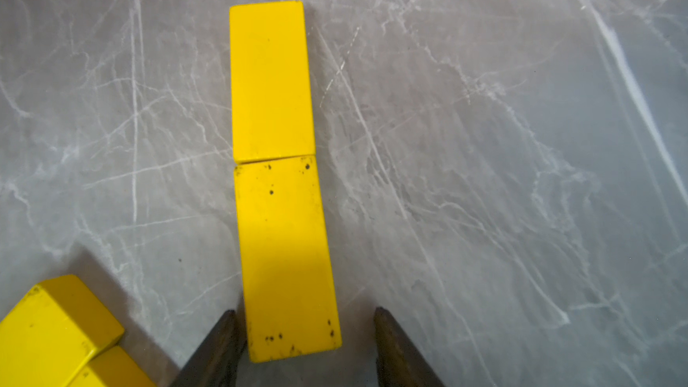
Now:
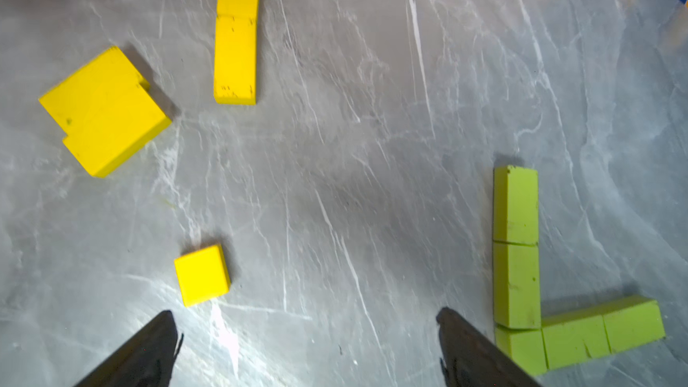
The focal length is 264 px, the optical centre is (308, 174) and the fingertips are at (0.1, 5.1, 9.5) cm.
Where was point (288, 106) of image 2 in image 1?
[407, 317]
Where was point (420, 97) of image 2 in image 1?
[687, 234]
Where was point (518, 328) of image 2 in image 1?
out of view
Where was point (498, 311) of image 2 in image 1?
out of view
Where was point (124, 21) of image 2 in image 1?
[69, 203]
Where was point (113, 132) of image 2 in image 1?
out of view
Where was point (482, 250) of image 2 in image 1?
out of view
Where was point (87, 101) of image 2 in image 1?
out of view
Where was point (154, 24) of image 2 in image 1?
[122, 196]
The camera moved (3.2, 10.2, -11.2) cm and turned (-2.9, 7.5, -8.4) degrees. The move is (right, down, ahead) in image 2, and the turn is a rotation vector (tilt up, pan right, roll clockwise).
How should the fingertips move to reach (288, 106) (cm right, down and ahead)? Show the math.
In image 1: (407, 317)
Lens distortion: small
With the camera's turn undone = (407, 317) rotated by (2.9, -7.5, 8.4) degrees = (348, 305)
Parallax in y = 305 - 106 = 199 px
Pixels from centre = 305 - 174 = 131 px
Depth = (focal length × move down - pixels from centre × move ahead) / parallax = (264 × 10.2 - 131 × (-11.2)) / 199 = (2692.8 - (-1467.2)) / 199 = 4160 / 199 = 20.9 cm
Right of the camera ≈ -1.5 cm
Down from the camera ≈ -5.1 cm
Offset = (right, down, depth) - fingertips = (-1.5, -5.1, 20.9) - (0.1, 5.1, 9.5) = (-1.6, -10.2, 11.4) cm
Between the fingers? no
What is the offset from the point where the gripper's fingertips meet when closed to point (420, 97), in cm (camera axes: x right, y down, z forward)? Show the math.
In image 1: (687, 234)
Lens distortion: small
With the camera's turn undone = (687, 234) rotated by (2.9, -7.5, 8.4) degrees = (585, 256)
Parallax in x = 585 - 420 = 165 px
Pixels from centre = 585 - 308 = 277 px
Depth = (focal length × move right - pixels from centre × move ahead) / parallax = (264 × 3.2 - 277 × (-11.2)) / 165 = (844.8 - (-3102.4)) / 165 = 3947.2 / 165 = 23.9 cm
Right of the camera ≈ 10.1 cm
Down from the camera ≈ -6.5 cm
Offset = (right, down, depth) - fingertips = (10.1, -6.5, 23.9) - (0.1, 5.1, 9.5) = (10.0, -11.6, 14.4) cm
Between the fingers? no
